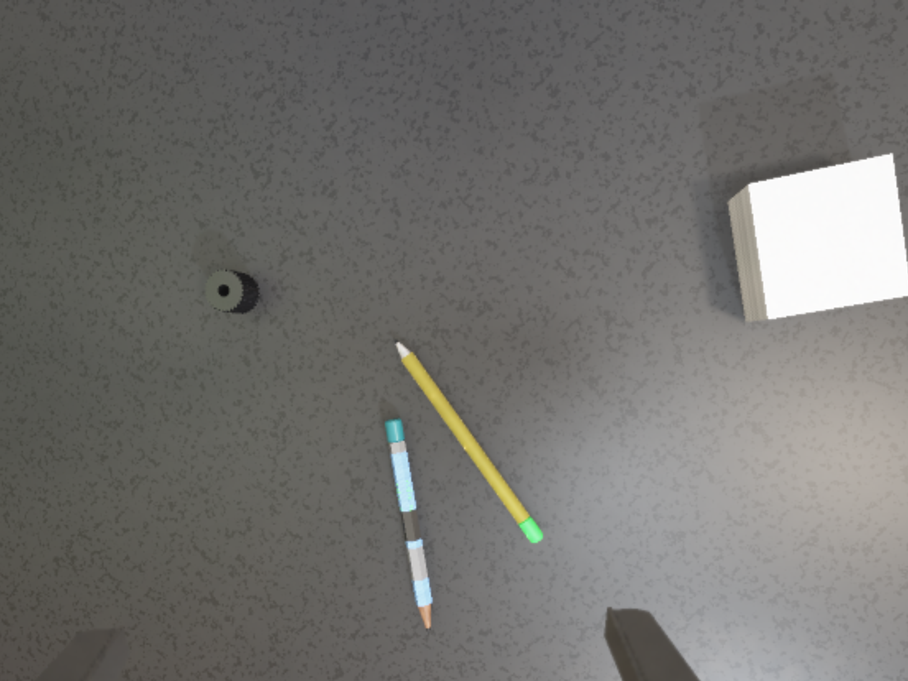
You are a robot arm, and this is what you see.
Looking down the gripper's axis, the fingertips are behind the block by 17 cm.
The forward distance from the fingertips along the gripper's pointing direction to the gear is 25 cm.
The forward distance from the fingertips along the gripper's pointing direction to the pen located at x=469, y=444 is 20 cm.
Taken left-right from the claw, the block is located 19 cm to the right.
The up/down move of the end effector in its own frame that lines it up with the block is 5 cm up.
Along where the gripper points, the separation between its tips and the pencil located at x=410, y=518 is 20 cm.
